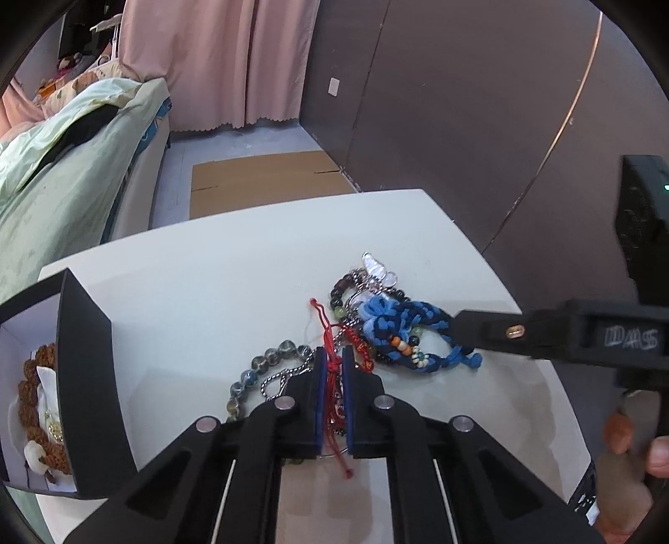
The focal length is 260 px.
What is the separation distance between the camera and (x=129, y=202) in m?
0.454

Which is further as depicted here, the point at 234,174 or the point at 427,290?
the point at 234,174

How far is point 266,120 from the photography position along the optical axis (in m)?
1.401

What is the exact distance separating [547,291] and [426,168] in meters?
0.483

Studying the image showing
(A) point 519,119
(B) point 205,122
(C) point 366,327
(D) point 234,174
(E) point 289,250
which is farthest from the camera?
(B) point 205,122

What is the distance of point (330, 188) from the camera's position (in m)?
1.024

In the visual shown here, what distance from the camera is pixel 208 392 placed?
0.400ft

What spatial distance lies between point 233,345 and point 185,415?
0.052 metres

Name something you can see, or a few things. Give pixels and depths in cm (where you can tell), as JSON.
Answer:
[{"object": "brown bead bracelet", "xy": [31, 397]}, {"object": "blue braided bracelet", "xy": [402, 322]}, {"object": "grey bead bracelet", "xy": [259, 368]}, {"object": "dark wall panel", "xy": [480, 125], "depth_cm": 45.7}, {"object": "red cord bracelet", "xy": [330, 368]}, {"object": "white table", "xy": [217, 293], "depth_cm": 15.9}]

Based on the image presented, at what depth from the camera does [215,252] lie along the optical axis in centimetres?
17.8

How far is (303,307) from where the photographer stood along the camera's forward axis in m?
0.165

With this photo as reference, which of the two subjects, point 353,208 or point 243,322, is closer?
point 243,322

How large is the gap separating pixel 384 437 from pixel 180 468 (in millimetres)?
60

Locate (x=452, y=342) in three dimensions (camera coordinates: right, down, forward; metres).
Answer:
(0.084, 0.040, 0.165)

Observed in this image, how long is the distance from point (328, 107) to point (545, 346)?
4.449 feet

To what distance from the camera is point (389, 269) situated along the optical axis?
0.647 feet

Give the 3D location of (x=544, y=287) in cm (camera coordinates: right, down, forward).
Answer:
(46.4, 0.2, 42.8)

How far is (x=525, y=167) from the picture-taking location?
0.395 m
